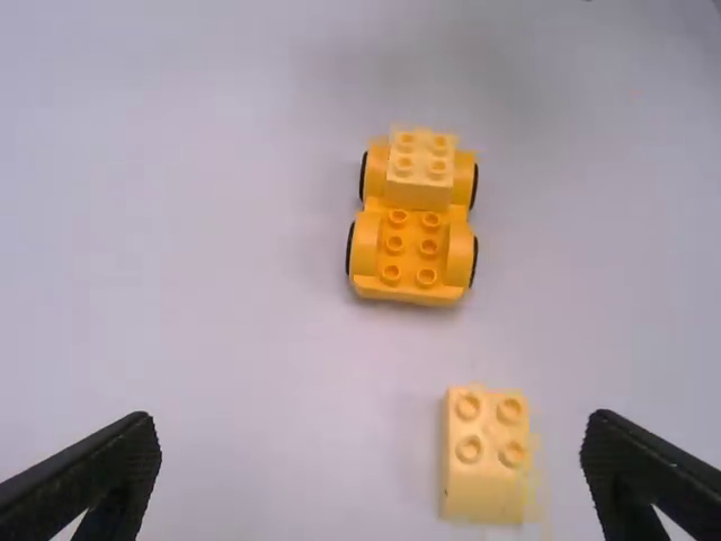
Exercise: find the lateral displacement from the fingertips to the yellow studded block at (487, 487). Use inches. right by 1.7 inches
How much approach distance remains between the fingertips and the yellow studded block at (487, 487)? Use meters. about 0.040 meters
